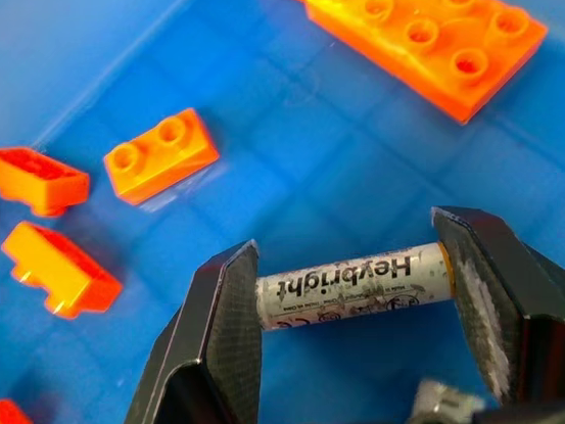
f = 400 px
Input: Quick one: the spot at pixel (243, 168) or the silver battery at (346, 282), which is farther out from the camera?
Output: the spot at pixel (243, 168)
Input: Estimate how far from the lens the spot at pixel (432, 141) is.
Output: roughly 11.3 centimeters
Input: Estimate how far the spot at pixel (476, 339) lies from the silver battery at (346, 282) in the physical scene.
Output: roughly 3.0 centimeters
Input: Is it the spot at pixel (298, 346) or the spot at pixel (476, 339) that's closer to the camera?
Output: the spot at pixel (476, 339)
Input: From the spot at pixel (529, 156), how far is the spot at pixel (432, 141)?
Output: roughly 2.5 centimeters
Input: distance camera the spot at pixel (434, 300)
Output: roughly 9.3 centimeters
Input: distance camera the spot at pixel (529, 156)
Output: roughly 10.5 centimeters
Input: I'd like the distance from the camera to the spot at pixel (433, 242).
Output: roughly 10.5 centimeters
